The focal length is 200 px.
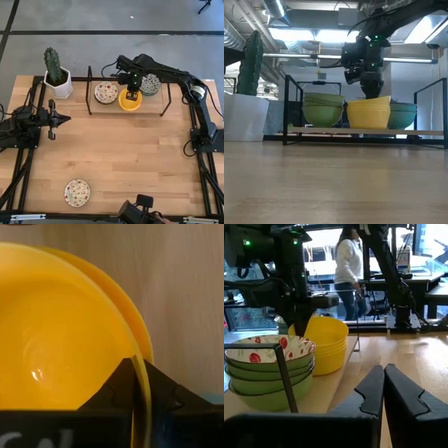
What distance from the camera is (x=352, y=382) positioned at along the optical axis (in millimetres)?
448

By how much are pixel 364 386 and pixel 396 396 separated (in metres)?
0.01

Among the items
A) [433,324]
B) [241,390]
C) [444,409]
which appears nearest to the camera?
[444,409]

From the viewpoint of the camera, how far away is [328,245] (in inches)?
119.65

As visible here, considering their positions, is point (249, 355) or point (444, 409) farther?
point (249, 355)

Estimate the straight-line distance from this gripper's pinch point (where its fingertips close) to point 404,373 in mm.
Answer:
379

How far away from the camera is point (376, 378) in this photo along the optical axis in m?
0.08

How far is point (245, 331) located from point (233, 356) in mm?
3532

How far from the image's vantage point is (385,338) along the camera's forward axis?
2.238 feet

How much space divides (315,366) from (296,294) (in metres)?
0.15

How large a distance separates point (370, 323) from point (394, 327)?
11.6 cm

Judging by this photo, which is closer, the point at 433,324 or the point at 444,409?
the point at 444,409

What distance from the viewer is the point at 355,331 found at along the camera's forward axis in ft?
2.52

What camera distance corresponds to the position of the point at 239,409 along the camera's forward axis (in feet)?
1.19

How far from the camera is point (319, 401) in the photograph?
33.1 centimetres

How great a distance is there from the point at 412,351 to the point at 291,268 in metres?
0.39

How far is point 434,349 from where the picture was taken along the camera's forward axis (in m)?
0.55

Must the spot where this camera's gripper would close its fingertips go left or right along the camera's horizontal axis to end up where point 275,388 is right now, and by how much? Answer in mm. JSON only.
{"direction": "left", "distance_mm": 103}

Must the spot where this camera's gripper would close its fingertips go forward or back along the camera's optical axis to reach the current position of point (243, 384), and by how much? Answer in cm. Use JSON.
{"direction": "forward", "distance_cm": 16.6}

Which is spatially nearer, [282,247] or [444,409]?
[444,409]

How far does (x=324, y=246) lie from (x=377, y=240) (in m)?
2.73

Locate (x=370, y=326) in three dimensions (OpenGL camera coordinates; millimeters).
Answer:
(136, 37, -773)

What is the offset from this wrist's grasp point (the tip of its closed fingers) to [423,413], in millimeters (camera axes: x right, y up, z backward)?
(-1, -2, 52)

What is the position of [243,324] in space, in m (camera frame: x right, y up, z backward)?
(-1.495, 0.178, -3.544)

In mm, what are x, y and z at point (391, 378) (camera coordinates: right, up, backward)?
(24, -18, -83)

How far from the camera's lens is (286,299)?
0.41 meters

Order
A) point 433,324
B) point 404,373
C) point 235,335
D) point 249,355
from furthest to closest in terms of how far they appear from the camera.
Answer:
point 235,335 → point 433,324 → point 404,373 → point 249,355
